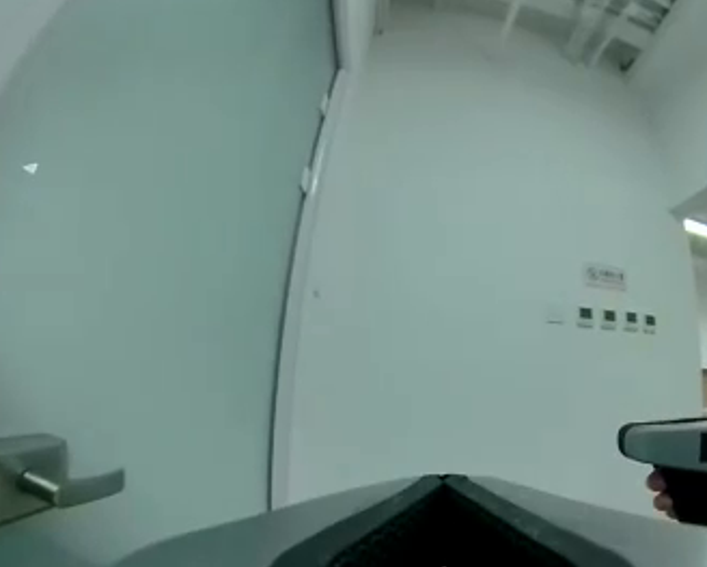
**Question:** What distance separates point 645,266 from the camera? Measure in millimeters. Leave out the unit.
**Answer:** 1176

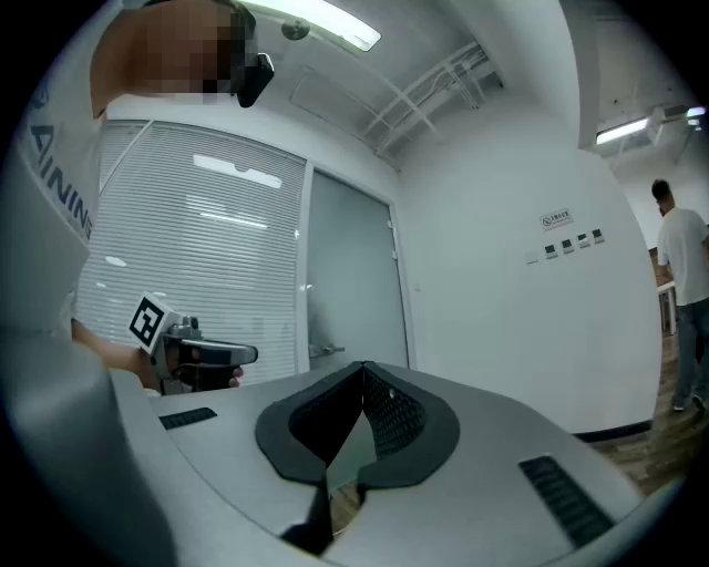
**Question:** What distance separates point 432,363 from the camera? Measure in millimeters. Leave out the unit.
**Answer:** 1294

